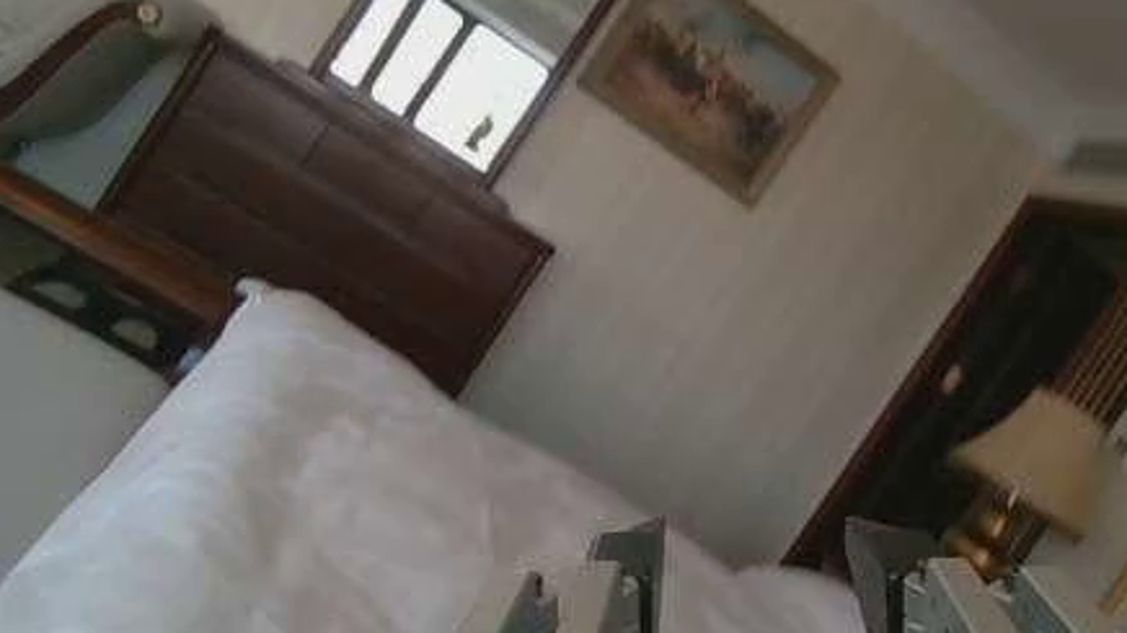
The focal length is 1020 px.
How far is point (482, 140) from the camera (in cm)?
351.1
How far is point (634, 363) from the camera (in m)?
3.844
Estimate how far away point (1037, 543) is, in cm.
304.5
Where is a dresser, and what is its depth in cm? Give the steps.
Position in the image: (267, 171)
Opposite edges: (158, 116), (518, 304)
Apparent span = sqrt((518 - 158)^2 + (304 - 116)^2) = 406 px
Physical span: about 113.8 cm
Distance = focal length * physical span / apparent span = 1020 * 113.8 / 406 = 285.9 cm
